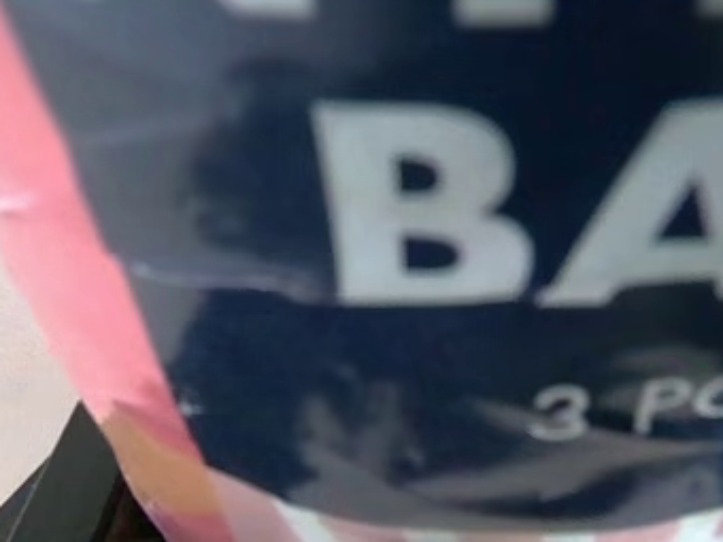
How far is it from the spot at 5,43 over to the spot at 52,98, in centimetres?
approximately 0.3 centimetres
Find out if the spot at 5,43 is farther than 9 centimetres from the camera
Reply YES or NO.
NO
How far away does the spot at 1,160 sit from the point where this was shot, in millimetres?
approximately 49 millimetres
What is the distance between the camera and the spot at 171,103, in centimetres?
approximately 4.2 centimetres
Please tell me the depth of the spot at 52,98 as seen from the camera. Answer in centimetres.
approximately 4.4 centimetres
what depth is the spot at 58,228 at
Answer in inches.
approximately 2.0 inches
